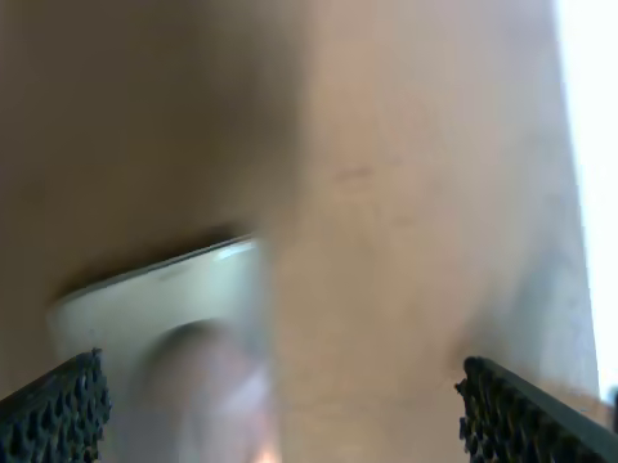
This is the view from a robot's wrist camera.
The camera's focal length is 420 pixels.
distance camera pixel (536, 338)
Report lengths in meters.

Roughly 0.585m.

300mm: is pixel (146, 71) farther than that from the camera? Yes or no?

no

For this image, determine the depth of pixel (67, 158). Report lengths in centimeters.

14.4cm.

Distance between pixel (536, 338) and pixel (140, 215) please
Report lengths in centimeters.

That's roughly 58.8cm.

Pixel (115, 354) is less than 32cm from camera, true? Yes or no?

yes

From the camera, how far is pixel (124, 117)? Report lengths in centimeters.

Estimated at 15.5cm.

